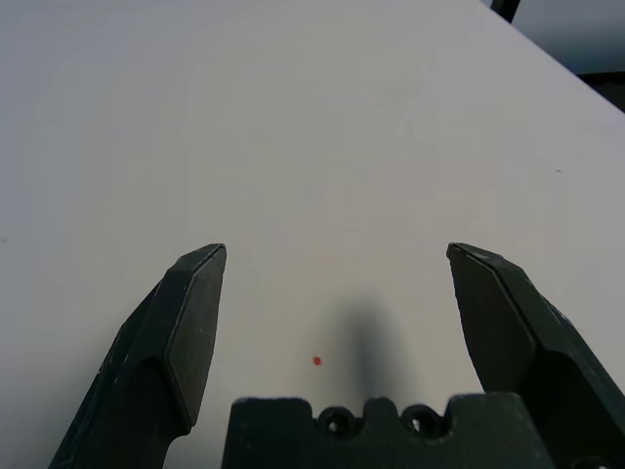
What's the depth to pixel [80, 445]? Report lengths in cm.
6.3 centimeters
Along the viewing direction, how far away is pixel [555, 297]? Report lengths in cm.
17.4 centimeters
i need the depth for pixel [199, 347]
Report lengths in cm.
10.0 centimeters
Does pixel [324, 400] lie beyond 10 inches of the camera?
no
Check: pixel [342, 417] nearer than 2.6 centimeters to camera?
no
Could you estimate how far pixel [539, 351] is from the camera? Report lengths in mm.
77 millimeters
